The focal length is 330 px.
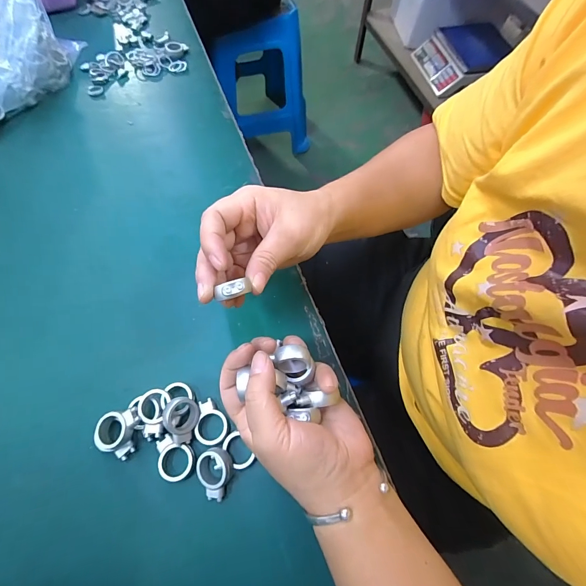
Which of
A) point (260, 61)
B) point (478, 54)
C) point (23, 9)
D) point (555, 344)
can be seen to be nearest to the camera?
point (555, 344)

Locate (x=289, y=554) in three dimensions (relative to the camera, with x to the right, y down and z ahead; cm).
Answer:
(-0.4, 17.7, 22.9)

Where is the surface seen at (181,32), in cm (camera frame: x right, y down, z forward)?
(-17.9, -41.1, 50.7)

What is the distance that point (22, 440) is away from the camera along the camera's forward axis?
251 mm

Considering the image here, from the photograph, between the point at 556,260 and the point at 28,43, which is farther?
the point at 28,43

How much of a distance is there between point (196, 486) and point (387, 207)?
284 mm

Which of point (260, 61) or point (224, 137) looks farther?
point (260, 61)

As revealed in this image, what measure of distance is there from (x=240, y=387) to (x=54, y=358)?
0.589ft

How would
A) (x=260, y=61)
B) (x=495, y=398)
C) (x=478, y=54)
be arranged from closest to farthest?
(x=495, y=398) → (x=478, y=54) → (x=260, y=61)

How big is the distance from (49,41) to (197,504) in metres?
0.608

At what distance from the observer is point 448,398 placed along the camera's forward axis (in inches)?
9.91

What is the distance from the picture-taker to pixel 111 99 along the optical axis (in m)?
0.442

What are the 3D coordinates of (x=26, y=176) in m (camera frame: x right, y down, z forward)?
(-0.322, -0.140, 0.374)

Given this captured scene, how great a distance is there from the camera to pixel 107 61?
18.23 inches

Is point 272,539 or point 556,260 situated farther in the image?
point 272,539

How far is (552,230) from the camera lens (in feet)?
0.663

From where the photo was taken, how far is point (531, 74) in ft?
0.686

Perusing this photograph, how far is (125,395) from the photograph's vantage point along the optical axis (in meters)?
0.271

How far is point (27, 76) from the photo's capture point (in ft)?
1.349

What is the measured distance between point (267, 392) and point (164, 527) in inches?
5.23

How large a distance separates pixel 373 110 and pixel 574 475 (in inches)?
66.26

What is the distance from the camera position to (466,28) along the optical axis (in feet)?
4.089

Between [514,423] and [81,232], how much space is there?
405 millimetres
